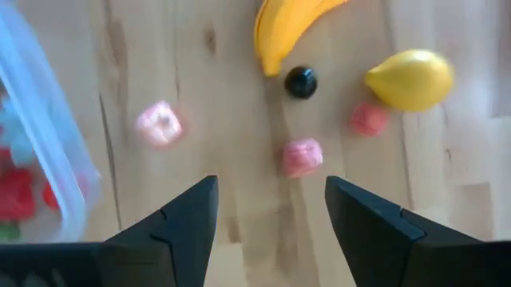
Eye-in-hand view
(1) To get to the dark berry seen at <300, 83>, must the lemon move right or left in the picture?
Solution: left
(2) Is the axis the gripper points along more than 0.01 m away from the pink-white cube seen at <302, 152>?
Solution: yep
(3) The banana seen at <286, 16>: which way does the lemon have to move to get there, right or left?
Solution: left
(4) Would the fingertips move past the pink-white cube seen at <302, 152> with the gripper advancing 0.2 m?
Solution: yep
